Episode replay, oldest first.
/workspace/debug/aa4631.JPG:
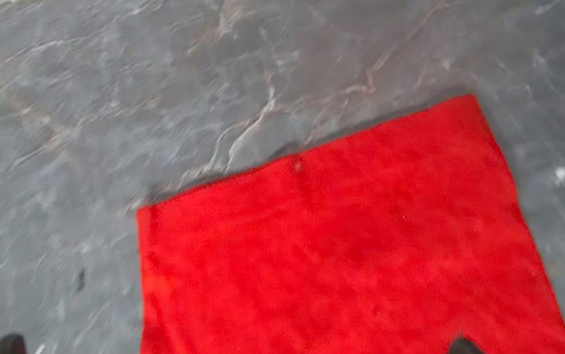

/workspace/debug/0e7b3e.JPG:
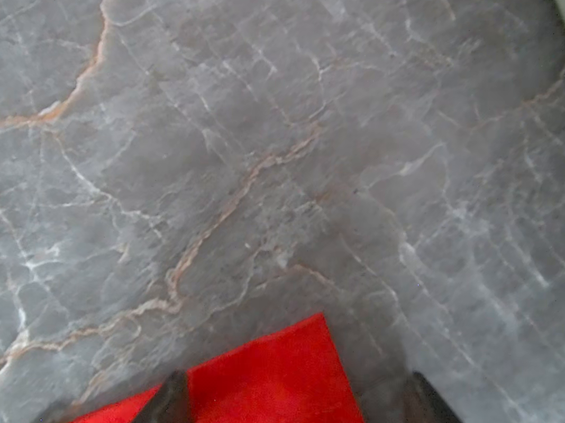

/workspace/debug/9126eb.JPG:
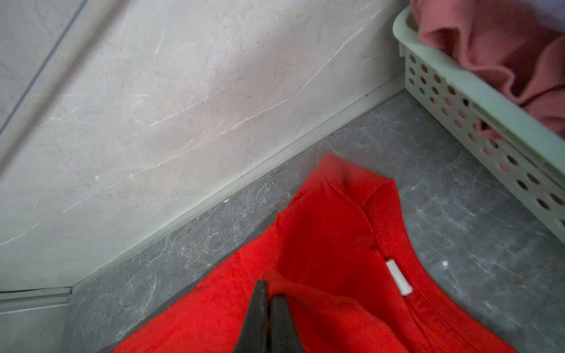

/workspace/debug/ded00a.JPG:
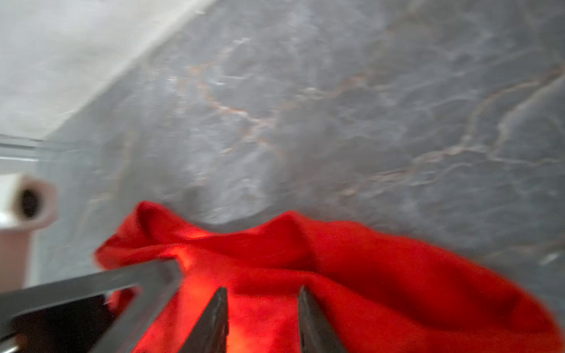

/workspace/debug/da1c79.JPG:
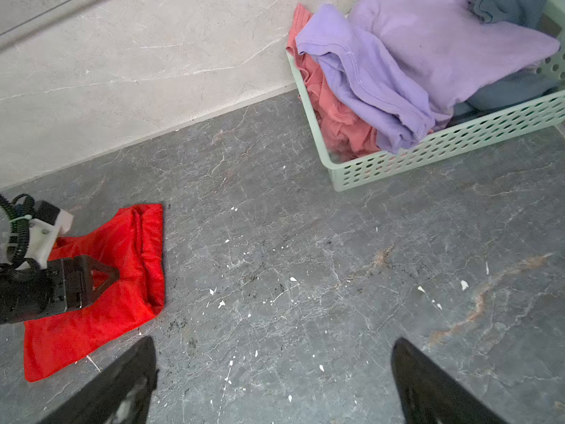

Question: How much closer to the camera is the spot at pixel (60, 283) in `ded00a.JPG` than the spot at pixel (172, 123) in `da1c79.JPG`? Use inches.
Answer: 16.9 inches.

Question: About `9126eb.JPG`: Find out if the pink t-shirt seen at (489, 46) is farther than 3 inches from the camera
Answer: Yes.

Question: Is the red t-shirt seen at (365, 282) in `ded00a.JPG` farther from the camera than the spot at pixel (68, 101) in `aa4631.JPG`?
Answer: No.

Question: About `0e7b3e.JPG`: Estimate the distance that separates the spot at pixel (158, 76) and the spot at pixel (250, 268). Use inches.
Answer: Approximately 2.4 inches.

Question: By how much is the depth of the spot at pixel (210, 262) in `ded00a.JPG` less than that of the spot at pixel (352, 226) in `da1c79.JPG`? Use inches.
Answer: 8.6 inches.

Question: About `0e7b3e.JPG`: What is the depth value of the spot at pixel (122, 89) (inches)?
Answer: Approximately 4.3 inches.

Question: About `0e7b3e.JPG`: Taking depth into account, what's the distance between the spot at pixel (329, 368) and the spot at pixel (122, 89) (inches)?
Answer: Approximately 3.9 inches.

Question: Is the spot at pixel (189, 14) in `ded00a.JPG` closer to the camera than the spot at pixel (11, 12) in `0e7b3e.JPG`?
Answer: No.

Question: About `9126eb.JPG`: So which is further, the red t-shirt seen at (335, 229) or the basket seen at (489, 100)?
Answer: The red t-shirt.

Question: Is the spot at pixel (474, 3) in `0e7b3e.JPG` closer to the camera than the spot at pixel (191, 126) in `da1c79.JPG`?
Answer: Yes.

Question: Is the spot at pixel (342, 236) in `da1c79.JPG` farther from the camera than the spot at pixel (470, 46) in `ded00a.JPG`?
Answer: Yes.

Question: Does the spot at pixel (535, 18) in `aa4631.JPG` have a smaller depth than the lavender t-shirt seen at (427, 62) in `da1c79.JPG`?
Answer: Yes.

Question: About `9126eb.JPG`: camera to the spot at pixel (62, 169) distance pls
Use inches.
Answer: Approximately 8.9 inches.

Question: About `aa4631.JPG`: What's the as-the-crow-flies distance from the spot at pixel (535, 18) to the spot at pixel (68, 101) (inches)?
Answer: Approximately 9.5 inches.

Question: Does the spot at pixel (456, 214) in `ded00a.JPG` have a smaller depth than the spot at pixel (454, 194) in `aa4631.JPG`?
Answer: Yes.

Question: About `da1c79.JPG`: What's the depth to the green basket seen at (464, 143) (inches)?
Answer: Approximately 12.7 inches.

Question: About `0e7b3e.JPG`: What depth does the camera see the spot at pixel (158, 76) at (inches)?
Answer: Approximately 4.3 inches.

